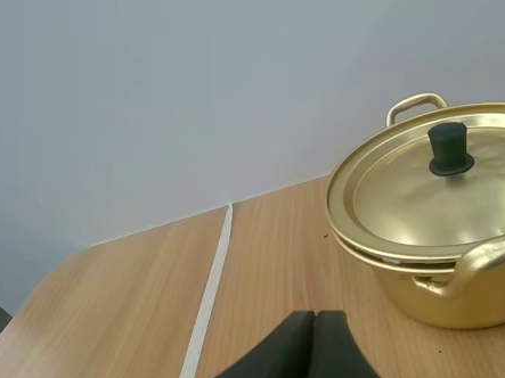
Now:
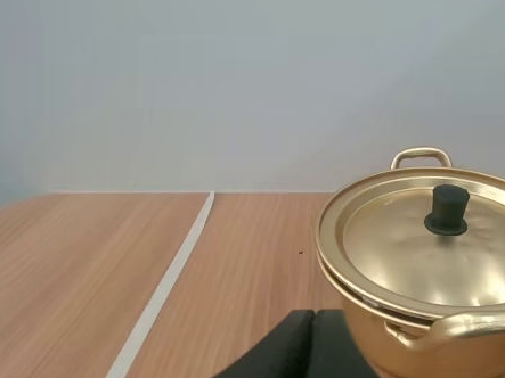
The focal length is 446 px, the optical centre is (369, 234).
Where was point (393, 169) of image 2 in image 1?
[389, 127]
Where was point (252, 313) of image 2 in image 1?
[292, 306]
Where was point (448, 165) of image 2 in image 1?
[443, 106]
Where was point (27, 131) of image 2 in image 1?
[49, 197]
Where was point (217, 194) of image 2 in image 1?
[234, 204]
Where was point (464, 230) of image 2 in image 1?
[471, 164]
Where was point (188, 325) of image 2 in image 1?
[236, 332]
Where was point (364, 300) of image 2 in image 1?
[385, 260]
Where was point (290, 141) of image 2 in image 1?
[286, 133]
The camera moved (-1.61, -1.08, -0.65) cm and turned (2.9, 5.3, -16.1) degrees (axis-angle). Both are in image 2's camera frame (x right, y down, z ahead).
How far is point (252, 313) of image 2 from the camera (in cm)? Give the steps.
In image 1: (292, 306)
Lens distortion: small
Corrected for the turn = (292, 306) rotated by (-2.9, -5.3, 16.1) degrees = (228, 300)
Shift in x = 228 - 252 = -24 px
Pixels from centre = 228 - 369 = -141 px
Depth = (focal length * move right - pixels from centre * move ahead) / shift = (446 * (-1.61) - (-141) * (-0.65)) / (-24) = (-718.06 - 91.65) / (-24) = -809.71 / (-24) = 33.7 cm
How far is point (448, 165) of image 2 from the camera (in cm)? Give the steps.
In image 1: (443, 106)
Lens distortion: small
Corrected for the turn = (443, 106) rotated by (-2.9, -5.3, 16.1) degrees = (430, 151)
Shift in x = 430 - 448 = -18 px
Pixels from centre = 430 - 369 = 61 px
Depth = (focal length * move right - pixels from centre * move ahead) / shift = (446 * (-1.61) - 61 * (-0.65)) / (-18) = (-718.06 - (-39.65)) / (-18) = -678.41 / (-18) = 37.7 cm
